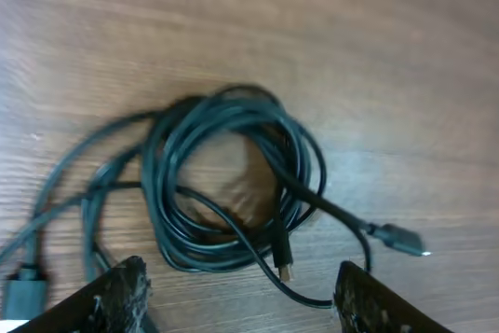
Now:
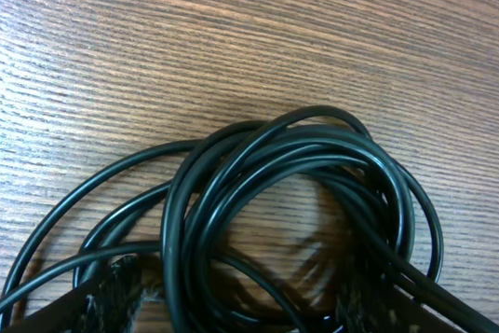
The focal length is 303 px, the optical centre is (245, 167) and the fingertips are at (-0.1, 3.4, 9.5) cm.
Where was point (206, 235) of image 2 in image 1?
[173, 170]
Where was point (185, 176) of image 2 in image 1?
[153, 132]
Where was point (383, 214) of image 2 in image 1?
[288, 155]
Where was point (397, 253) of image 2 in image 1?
[298, 179]
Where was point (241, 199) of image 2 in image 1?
[193, 145]
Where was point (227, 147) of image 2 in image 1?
[180, 112]
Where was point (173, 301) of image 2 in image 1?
[154, 214]
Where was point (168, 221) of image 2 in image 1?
[145, 161]
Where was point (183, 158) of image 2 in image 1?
[145, 122]
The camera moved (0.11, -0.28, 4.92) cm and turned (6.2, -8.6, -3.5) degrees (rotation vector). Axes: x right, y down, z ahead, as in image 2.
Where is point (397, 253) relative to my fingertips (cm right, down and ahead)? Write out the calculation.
In image 1: (298, 179)
Lens distortion: small
Without the rotation = (298, 179) rotated by (-6.2, 8.6, 3.5) degrees = (345, 218)
Disparity in x = 345 − 397 = -52 px
Pixels from centre = 345 − 245 = 100 px
Depth = (focal length × move right − pixels from centre × move ahead) / disparity = (303 × 0.11 − 100 × 4.92) / (-52) = (33.33 − 492) / (-52) = -458.67 / (-52) = 8.8 cm
Right of the camera = (x − centre x) × depth / focal length = (397 − 245) × 8.8 / 303 = 4.4 cm
Down from the camera = (y − centre y) × depth / focal length = (253 − 167) × 8.8 / 303 = 2.5 cm
From the fingertips = (right, down, depth) − fingertips = (4.4, 2.5, 8.8) − (-0.1, 3.4, 9.5) = (4.5, -0.9, -0.7) cm
If I closed now, would that point be between the fingertips? maybe
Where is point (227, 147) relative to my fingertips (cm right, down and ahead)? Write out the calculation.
In image 1: (180, 112)
Lens distortion: small
Without the rotation = (180, 112) rotated by (-6.2, 8.6, 3.5) degrees = (229, 144)
Disparity in y = 144 − 147 = -3 px, too small to triangulate
Depth by eye ≈ 8.7 cm
Right of the camera = (x − centre x) × depth / focal length = (227 − 245) × 8.7 / 303 = -0.5 cm
Down from the camera = (y − centre y) × depth / focal length = (147 − 167) × 8.7 / 303 = -0.6 cm
From the fingertips = (right, down, depth) − fingertips = (-0.5, -0.6, 8.7) − (-0.1, 3.4, 9.5) = (-0.4, -4.0, -0.8) cm
If I closed now, would that point be between the fingertips? no
